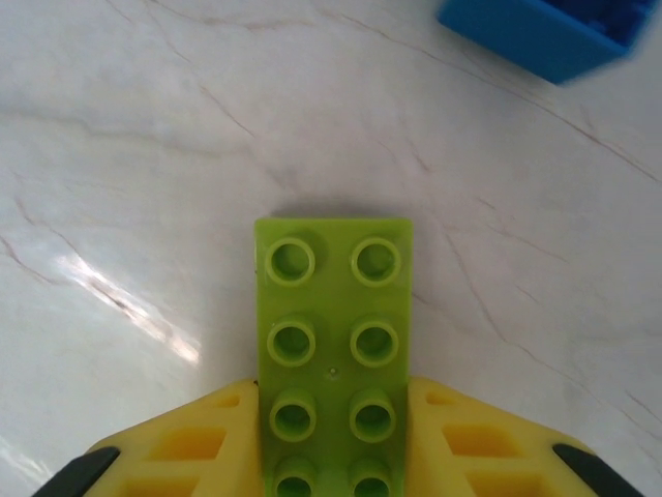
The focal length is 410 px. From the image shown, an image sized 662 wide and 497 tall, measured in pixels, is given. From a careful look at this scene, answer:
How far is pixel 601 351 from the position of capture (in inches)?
3.91

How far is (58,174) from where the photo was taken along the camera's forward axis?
89mm

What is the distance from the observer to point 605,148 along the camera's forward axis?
0.304 ft

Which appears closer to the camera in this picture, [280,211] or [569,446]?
[569,446]

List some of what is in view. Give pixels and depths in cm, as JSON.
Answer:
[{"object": "lime green brick", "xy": [333, 311], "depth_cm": 8.1}]

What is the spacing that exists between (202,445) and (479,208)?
2.97 inches

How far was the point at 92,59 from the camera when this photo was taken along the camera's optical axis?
0.086 m

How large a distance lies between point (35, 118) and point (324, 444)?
9.3 cm

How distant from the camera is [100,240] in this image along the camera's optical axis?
91mm

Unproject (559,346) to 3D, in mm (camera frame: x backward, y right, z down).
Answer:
(-99, 57, 24)

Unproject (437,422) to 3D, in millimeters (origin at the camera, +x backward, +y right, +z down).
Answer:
(-70, 19, 30)

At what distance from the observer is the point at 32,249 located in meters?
0.090

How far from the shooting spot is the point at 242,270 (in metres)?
0.093

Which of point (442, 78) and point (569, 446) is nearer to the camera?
point (569, 446)

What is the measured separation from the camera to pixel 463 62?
8.9 centimetres

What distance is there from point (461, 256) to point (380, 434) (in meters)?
0.043

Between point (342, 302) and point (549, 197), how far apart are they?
0.055 metres
